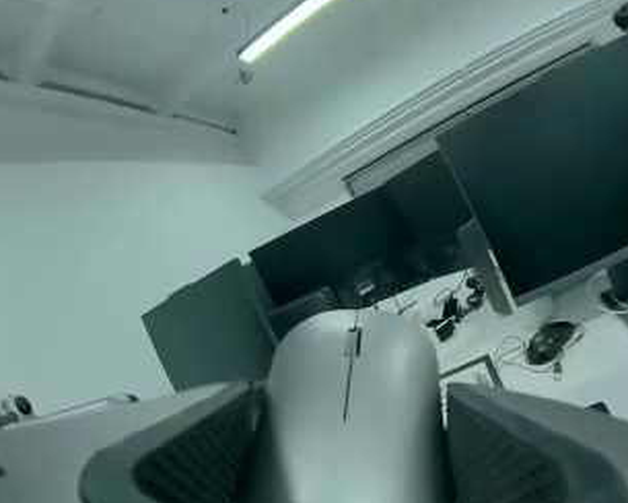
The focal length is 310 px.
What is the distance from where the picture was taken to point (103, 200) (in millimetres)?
2138

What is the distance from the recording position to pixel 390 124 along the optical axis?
320.7cm

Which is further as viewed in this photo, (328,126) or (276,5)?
(328,126)

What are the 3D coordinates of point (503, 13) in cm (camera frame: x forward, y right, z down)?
(240.7, 199.2, -256.1)

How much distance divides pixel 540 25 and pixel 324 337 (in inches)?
153.35

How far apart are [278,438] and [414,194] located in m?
0.924

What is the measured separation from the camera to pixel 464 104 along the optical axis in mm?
3109

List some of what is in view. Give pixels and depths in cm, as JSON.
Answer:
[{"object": "grey mouse", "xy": [353, 462], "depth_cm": 7.6}]

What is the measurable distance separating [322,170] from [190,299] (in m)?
3.010

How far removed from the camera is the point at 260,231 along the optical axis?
3.424 metres

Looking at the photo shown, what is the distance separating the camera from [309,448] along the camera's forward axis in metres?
0.081

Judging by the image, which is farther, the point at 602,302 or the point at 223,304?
the point at 223,304

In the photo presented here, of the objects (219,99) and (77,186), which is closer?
(77,186)

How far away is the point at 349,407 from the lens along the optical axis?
0.284 ft

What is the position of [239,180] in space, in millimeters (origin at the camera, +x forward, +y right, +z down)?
(3597, -888, -830)

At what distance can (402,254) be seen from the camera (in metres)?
1.061

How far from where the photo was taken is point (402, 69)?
3037 mm

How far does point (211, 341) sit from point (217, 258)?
2037mm
